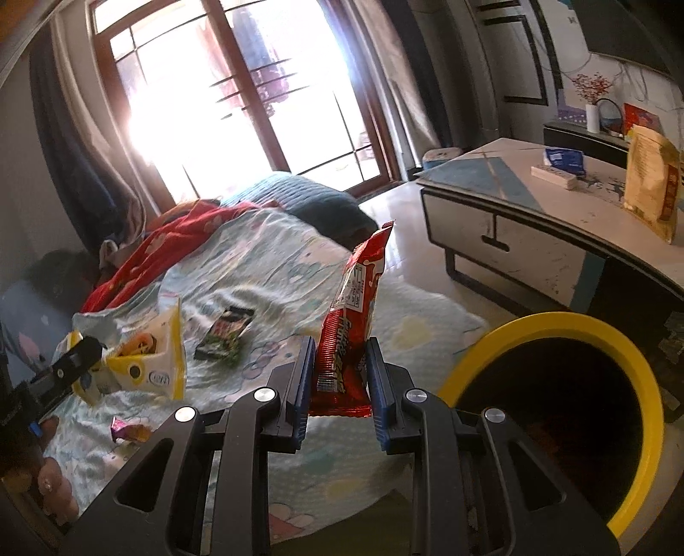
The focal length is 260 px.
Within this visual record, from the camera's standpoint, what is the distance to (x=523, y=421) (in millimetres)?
262

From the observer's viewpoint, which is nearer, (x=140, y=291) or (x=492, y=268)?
(x=140, y=291)

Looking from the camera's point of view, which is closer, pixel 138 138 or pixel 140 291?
pixel 140 291

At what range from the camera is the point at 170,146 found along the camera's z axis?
126.1 centimetres

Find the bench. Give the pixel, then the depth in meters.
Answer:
[556,222], 0.446 meters

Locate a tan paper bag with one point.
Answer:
[652, 188]

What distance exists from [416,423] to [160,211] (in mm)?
1830

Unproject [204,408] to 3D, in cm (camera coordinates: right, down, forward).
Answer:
(-12.4, 11.7, 19.8)

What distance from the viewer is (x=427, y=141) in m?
1.674

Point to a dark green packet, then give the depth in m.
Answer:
(225, 336), 0.261 m

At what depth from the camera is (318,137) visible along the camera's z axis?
1.712 meters

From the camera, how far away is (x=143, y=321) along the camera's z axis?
38.3 centimetres

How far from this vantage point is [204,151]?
4.584ft

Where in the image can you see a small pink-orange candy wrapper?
(128,430)

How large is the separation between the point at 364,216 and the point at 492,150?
654 millimetres

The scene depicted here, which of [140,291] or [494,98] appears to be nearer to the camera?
[140,291]

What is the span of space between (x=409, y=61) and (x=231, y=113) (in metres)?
1.248

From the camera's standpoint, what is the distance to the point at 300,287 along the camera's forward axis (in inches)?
12.15

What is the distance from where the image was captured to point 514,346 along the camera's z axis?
0.214m

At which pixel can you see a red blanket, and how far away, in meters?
(171, 243), 0.532 meters

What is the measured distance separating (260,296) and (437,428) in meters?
0.278

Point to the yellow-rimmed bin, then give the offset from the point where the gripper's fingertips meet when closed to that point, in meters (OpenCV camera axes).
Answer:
(556, 325), offset (0.221, 0.009, 0.070)

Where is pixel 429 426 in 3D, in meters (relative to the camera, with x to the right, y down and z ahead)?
(0.026, 0.042, 0.064)
